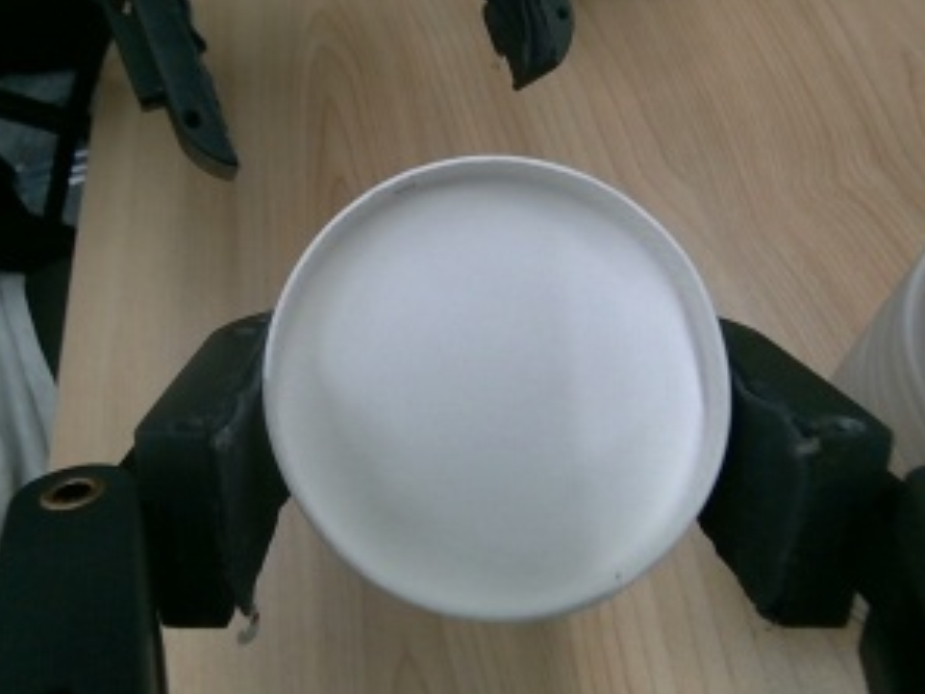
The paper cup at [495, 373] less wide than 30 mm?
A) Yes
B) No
B)
